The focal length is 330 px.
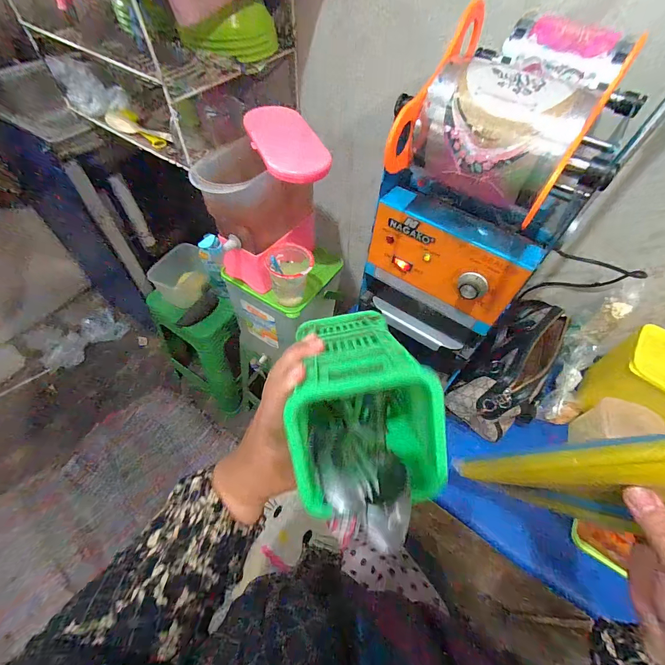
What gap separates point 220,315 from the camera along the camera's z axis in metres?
1.073

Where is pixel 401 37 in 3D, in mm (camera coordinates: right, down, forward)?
(132, -567, 632)

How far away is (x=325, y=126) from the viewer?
738 millimetres

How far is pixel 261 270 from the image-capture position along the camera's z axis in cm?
66.0

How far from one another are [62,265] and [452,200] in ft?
4.862

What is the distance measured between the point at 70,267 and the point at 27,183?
0.327 meters

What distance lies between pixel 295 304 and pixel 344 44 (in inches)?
20.24

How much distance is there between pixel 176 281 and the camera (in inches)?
40.55

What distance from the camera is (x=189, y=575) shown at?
0.845 ft

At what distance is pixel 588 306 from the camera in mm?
703

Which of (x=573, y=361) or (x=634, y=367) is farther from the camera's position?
(x=573, y=361)

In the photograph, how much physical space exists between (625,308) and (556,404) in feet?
0.728

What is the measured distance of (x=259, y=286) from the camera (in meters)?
0.706

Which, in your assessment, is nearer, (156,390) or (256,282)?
(256,282)

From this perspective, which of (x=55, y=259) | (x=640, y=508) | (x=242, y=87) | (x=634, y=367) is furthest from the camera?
(x=55, y=259)

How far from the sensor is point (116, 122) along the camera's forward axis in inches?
29.39

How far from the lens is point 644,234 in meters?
0.548

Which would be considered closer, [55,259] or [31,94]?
[31,94]

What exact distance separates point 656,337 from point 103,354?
1.852 m

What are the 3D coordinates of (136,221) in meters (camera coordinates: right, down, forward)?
(-0.698, -0.395, 1.167)

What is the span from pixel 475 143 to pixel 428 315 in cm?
29.8

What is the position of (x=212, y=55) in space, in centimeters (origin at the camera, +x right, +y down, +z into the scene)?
(-21.6, -49.9, 59.2)

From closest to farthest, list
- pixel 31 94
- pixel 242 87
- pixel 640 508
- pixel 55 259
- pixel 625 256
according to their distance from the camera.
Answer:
pixel 640 508 < pixel 625 256 < pixel 242 87 < pixel 31 94 < pixel 55 259
